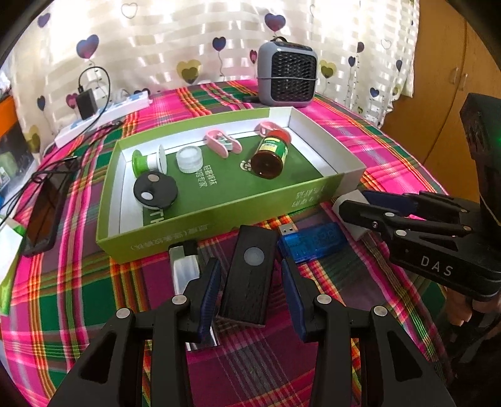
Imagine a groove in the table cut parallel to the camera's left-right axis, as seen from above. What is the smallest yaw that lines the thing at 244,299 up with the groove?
80°

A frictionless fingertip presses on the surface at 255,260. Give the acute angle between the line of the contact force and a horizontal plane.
88°

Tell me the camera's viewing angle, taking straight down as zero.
41°

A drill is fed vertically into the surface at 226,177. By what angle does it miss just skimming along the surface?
89°

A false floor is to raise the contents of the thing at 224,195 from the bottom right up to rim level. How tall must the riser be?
0.034 m

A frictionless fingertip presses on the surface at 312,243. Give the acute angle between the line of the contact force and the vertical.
6°

